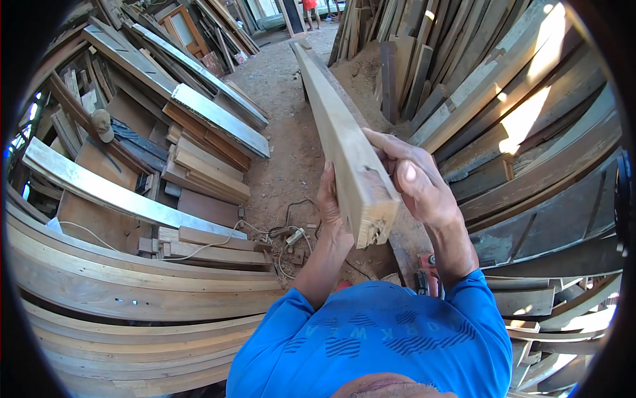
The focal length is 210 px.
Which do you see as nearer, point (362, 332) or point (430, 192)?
point (430, 192)

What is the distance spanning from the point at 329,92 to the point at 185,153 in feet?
4.877

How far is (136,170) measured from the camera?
1.086m

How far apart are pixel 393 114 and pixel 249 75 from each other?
2976 mm

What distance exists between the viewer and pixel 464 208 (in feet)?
3.135

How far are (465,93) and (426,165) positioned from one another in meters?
1.038

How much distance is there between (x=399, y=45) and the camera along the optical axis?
114.8 centimetres

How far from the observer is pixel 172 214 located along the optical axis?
43.41 inches

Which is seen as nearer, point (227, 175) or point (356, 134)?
point (356, 134)

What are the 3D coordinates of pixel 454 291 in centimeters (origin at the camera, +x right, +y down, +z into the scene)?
(24.1, 15.8, 27.6)

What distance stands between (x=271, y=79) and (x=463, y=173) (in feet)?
10.170

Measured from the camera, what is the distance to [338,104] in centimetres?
31.2

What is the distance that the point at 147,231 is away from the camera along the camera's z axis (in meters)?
1.027

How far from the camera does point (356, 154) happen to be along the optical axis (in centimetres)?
22.1

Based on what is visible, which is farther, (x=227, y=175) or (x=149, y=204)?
(x=227, y=175)

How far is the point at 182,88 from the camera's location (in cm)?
122.3

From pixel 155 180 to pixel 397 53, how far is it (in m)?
2.189

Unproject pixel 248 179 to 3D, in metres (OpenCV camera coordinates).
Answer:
(-0.701, -0.225, 1.963)

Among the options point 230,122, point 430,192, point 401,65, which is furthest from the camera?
point 230,122

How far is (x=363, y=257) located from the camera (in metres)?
1.446

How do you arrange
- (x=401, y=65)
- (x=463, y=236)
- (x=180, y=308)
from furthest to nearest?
(x=401, y=65) → (x=180, y=308) → (x=463, y=236)

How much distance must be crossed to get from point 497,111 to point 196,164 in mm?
1993

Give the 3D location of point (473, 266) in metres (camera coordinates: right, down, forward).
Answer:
(0.281, 0.116, 0.276)
